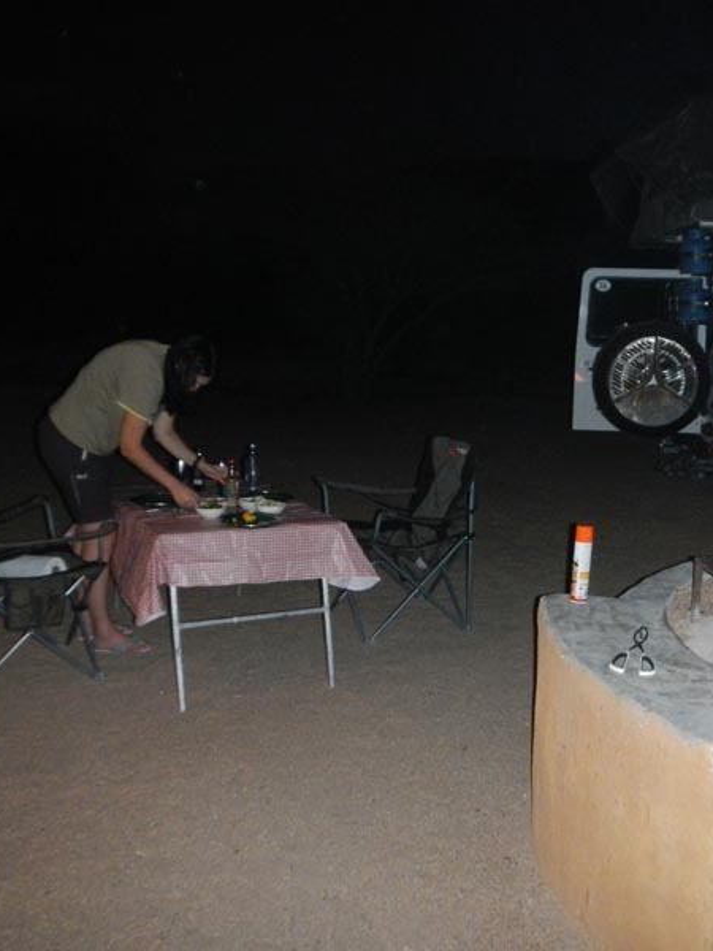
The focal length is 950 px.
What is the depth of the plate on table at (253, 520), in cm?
394.5
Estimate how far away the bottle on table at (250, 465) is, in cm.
470.9
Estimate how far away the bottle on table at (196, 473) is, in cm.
467.2
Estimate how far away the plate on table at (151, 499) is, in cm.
442.6
